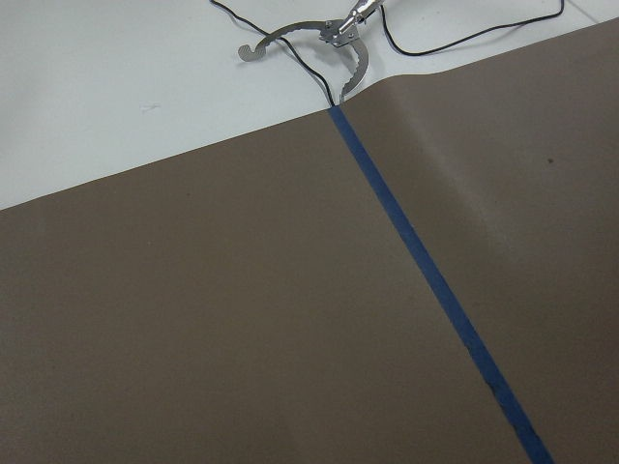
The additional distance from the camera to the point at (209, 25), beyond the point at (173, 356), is 13.9 inches.
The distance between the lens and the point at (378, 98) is 14.3 inches.
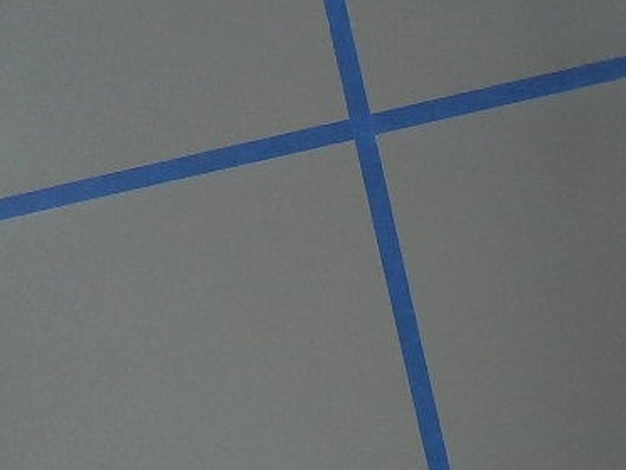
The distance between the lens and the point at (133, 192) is 14.9 inches.
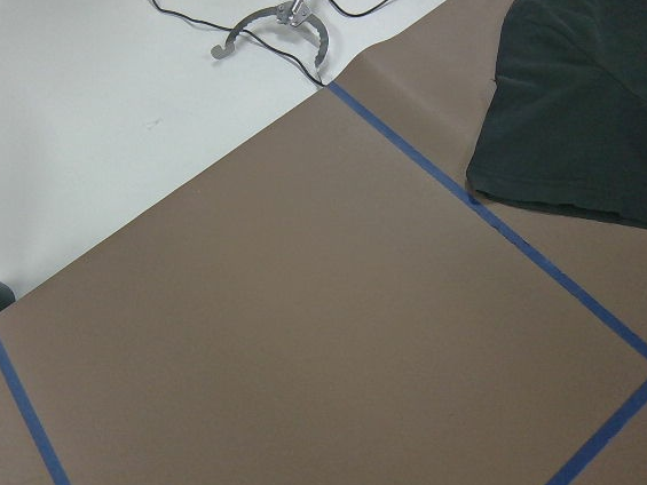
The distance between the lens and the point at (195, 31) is 30.9 inches.
